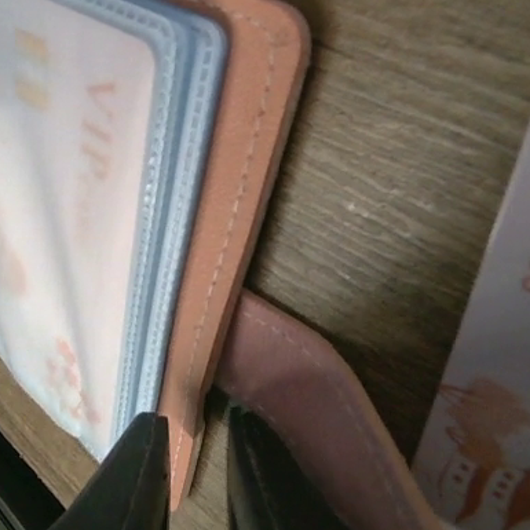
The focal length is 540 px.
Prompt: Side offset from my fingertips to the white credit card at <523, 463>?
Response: 3.8 cm to the right

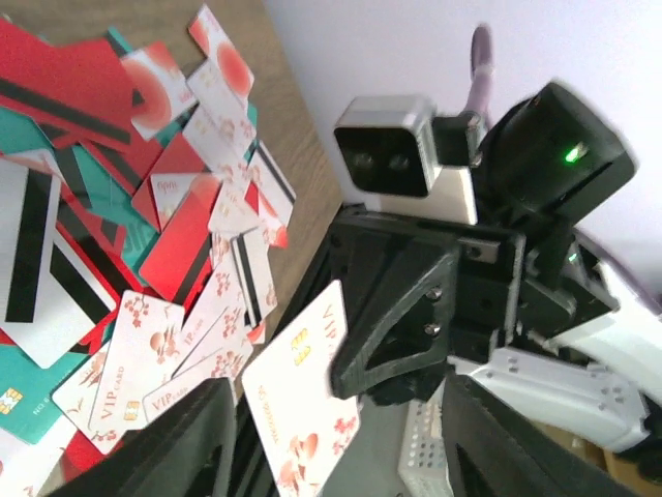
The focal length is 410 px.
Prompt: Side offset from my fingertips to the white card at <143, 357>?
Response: 13.1 cm to the left

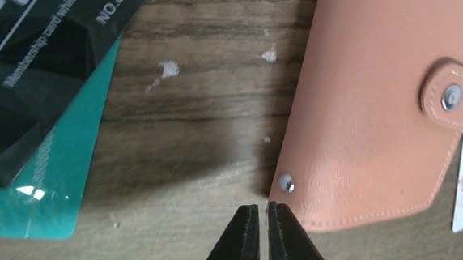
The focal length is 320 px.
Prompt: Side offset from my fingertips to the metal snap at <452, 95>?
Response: 6.7 cm to the right

